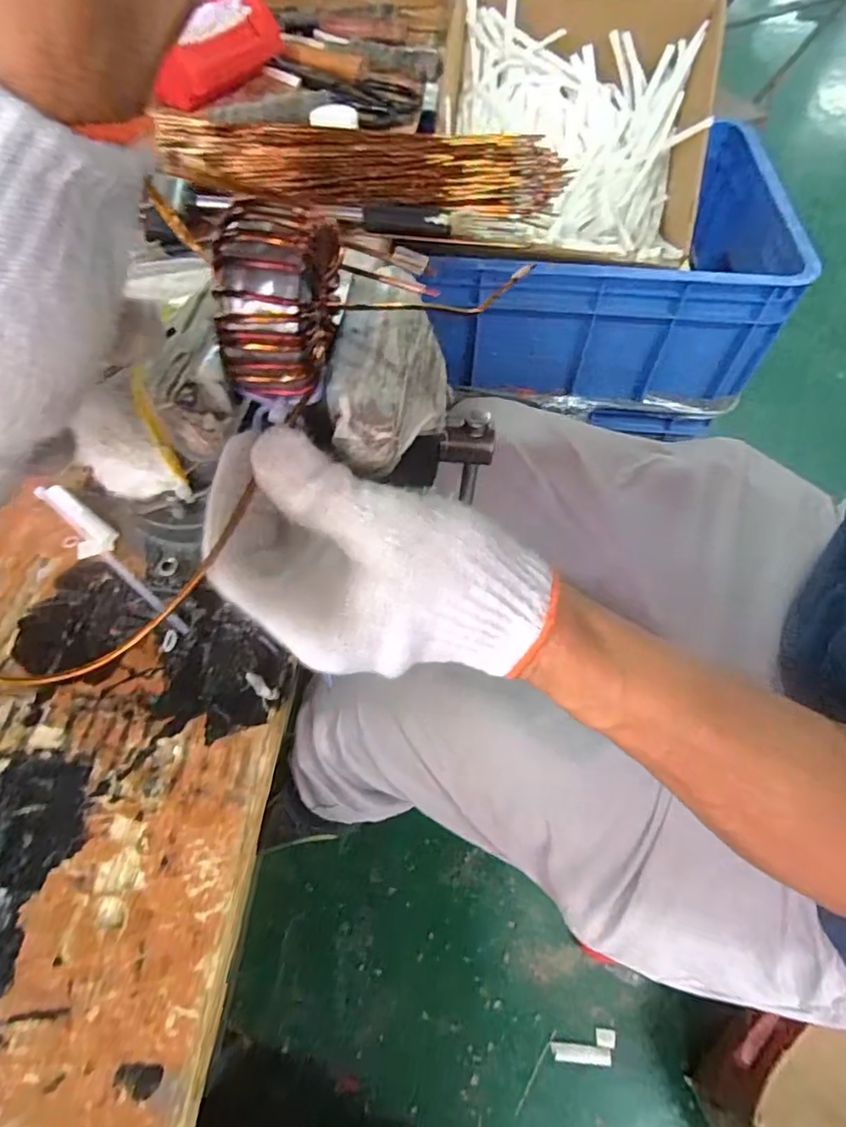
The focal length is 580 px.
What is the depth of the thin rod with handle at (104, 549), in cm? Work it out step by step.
Edge pixels: (38, 488), (186, 634)
True size ≈ 11.7 cm
Size in pixels = √((186 - 38)² + (634 - 488)²) = 208 px
Distance from the camera = focal length × true size / size in pixels = 580 × 11.7 / 208 = 32.6 cm
